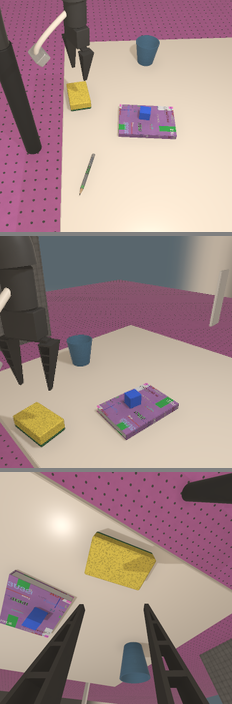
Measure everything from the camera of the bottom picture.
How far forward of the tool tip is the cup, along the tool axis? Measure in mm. 37 mm
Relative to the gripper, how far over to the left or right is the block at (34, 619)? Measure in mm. left 174 mm
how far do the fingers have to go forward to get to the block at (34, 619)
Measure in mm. 67 mm
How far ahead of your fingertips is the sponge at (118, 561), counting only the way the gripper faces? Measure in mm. 79 mm
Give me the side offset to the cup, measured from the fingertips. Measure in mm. right 38 mm
